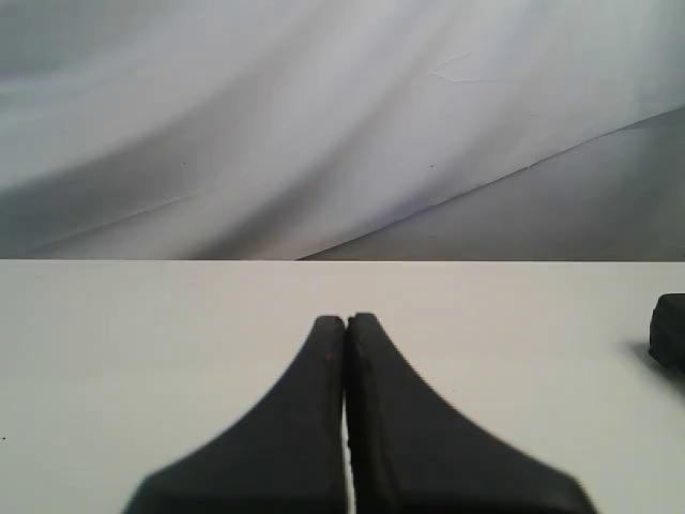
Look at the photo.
[request] How far into the scene is the spot at x=178, y=64, counting from the camera?
[A] 87.1 cm [B] 49.1 cm [C] 154.6 cm [D] 274.4 cm
[reply] A
[request] How far from the camera would you say the case at pixel x=668, y=330 is?
[A] 94.2 cm [B] 45.6 cm
[reply] B
[request] The spot at x=458, y=422 and the spot at x=405, y=210: which of them is farther from the lens?
[A] the spot at x=458, y=422 [B] the spot at x=405, y=210
[reply] B
[request] i need the depth for the spot at x=151, y=186
[A] 179.1 cm [B] 93.1 cm [C] 48.4 cm [D] 344.5 cm
[reply] B
